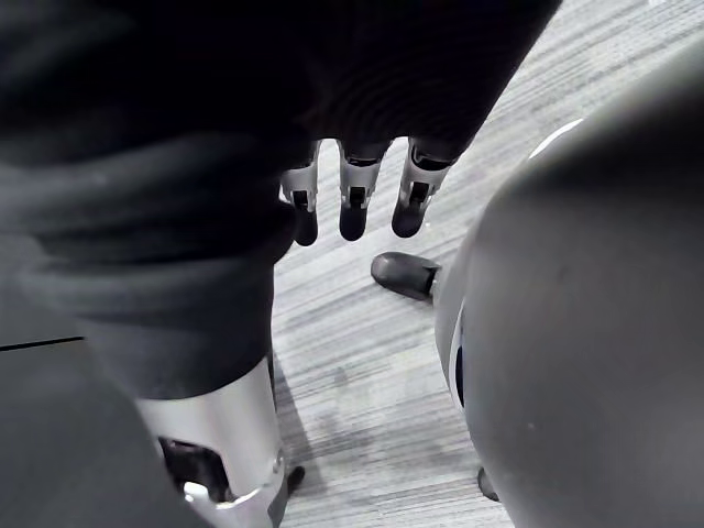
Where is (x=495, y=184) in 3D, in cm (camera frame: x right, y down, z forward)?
(25.0, -15.0, 54.5)

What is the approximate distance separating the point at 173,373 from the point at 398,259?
1.751ft

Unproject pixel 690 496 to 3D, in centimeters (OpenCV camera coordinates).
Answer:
(7.0, 4.4, 6.4)

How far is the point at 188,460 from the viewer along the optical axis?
0.239ft

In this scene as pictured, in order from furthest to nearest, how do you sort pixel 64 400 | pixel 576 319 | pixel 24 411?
1. pixel 64 400
2. pixel 24 411
3. pixel 576 319

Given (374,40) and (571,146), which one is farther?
(571,146)

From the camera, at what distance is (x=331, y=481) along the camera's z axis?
2.124 ft

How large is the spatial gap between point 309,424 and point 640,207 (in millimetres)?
672

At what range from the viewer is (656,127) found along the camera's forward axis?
0.254ft

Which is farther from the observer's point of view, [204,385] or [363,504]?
[363,504]

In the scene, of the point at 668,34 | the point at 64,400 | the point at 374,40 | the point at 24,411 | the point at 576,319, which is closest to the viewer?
the point at 374,40

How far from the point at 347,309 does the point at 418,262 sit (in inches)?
6.38

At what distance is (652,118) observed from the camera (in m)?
0.079

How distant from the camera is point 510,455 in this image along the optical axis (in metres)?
0.111

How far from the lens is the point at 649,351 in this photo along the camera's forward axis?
71 millimetres

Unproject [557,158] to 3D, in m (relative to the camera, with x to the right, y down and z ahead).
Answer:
(0.069, -0.037, 0.107)

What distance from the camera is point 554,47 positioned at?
0.507m

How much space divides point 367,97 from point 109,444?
440mm

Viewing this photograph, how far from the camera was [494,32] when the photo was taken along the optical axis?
0.060 metres

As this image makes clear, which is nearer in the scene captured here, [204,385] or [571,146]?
[204,385]

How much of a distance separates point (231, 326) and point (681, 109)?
108mm

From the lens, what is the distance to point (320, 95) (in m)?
0.059

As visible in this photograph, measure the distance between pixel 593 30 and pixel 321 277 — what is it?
576 millimetres
